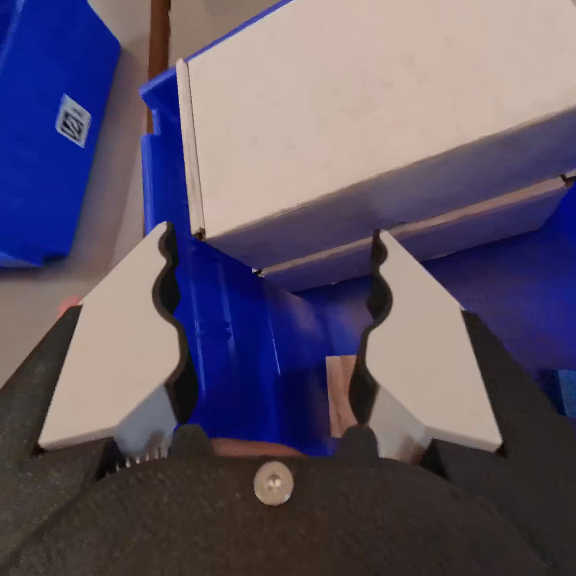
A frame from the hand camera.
### Quick sanity check: the top box at 397,78 more than 3 inches out from the camera?
Yes

### For this photo, is the point at 550,83 or the point at 542,331 closer to the camera?
point at 550,83

### What's the z-distance of the point at 230,286 from the camera? I need it in inches. Just the number.
7.9

### Estimate the camera's range to the point at 494,173. I need it in inches. Just the number.
4.9

